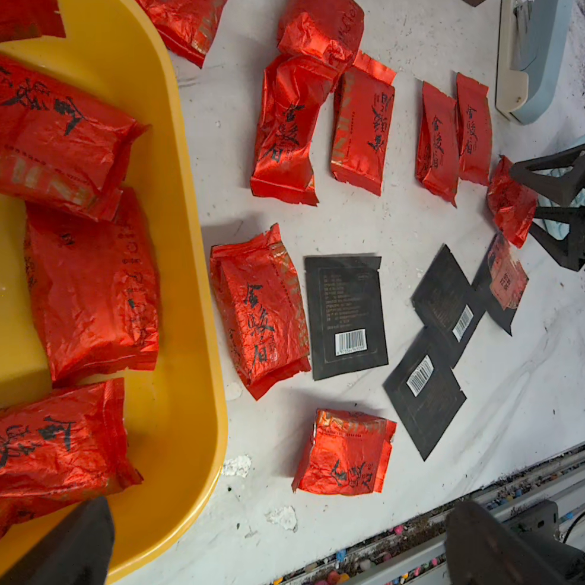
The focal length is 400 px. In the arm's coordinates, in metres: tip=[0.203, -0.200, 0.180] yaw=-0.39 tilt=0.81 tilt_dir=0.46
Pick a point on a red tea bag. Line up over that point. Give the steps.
Red tea bag: pixel (256, 288)
Going straight down, the gripper lands at: (123, 420)
Error right in the picture: about 0.070 m
Error up in the picture: about 0.072 m
Picture right, in the arm's axes = (cos(yaw), sin(yaw)) = (cos(-0.39), sin(-0.39)) = (0.925, -0.380)
Picture up, in the arm's axes = (-sin(yaw), cos(yaw)) = (0.380, 0.925)
Move = error right * picture right + error up * picture up = 0.070 * (0.925, -0.380) + 0.072 * (0.380, 0.925) = (0.092, 0.040) m
Goal = tip + move = (0.203, -0.200) + (0.092, 0.040) = (0.295, -0.160) m
Distance to move = sqrt(0.092^2 + 0.040^2) = 0.100 m
Lined up to begin with (within 0.02 m)? 0.100 >= 0.02, so no
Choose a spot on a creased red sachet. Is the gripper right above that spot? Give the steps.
Creased red sachet: pixel (343, 463)
Going straight down, the gripper lands at: (123, 420)
Error right in the picture: about 0.146 m
Error up in the picture: about -0.040 m
Picture right, in the arm's axes = (cos(yaw), sin(yaw)) = (cos(-0.39), sin(-0.39)) = (0.925, -0.380)
Picture up, in the arm's axes = (-sin(yaw), cos(yaw)) = (0.380, 0.925)
Move = error right * picture right + error up * picture up = 0.146 * (0.925, -0.380) + (-0.040) * (0.380, 0.925) = (0.120, -0.092) m
Goal = tip + move = (0.203, -0.200) + (0.120, -0.092) = (0.323, -0.292) m
Distance to move = sqrt(0.120^2 + (-0.092)^2) = 0.151 m
Lined up (within 0.02 m)? 0.151 >= 0.02, so no
